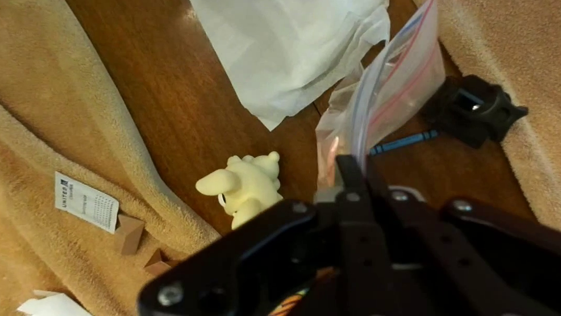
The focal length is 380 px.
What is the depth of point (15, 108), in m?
0.45
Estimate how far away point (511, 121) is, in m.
0.29
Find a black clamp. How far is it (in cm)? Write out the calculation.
Position in the image: (469, 110)
Endpoints: (454, 136), (496, 84)
Size in the image = √((496 − 454)² + (136 − 84)²) = 67 px
Real size ≈ 5.6 cm
Depth = focal length × real size / size in the image = 380 × 5.6 / 67 = 31.8 cm
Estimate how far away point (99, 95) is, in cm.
42.7
